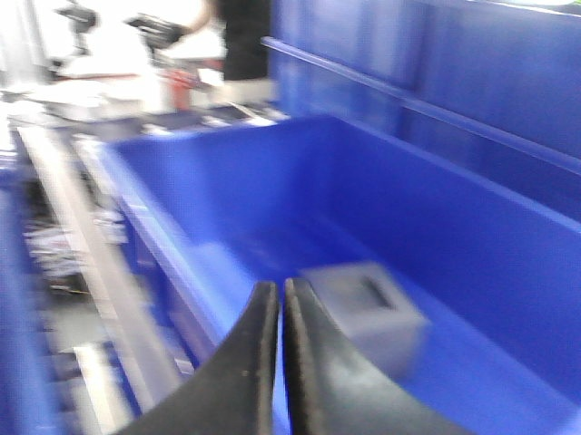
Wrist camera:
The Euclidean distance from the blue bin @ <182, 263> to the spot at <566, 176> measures 511 mm.
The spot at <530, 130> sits 618 mm from the camera.
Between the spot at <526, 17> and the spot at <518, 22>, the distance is 12 mm.
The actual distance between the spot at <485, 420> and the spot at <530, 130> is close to 391 mm.
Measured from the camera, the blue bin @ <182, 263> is 327 mm away.
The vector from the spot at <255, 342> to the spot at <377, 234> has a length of 571 mm.
